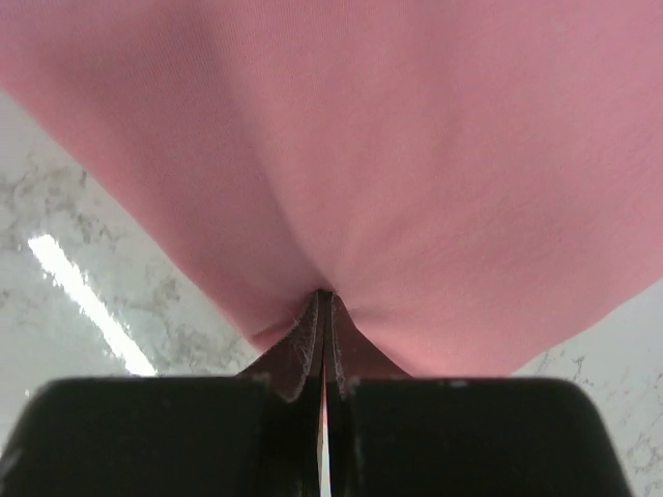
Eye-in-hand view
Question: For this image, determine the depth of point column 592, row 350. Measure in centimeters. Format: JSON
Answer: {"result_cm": 22.3}

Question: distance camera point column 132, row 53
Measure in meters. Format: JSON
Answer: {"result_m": 0.107}

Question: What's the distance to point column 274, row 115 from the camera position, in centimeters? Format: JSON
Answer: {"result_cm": 12.2}

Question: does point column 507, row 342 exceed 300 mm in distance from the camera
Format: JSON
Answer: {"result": false}

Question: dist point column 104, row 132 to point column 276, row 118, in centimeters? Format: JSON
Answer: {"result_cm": 4.9}

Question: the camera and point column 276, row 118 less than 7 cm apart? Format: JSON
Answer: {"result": false}

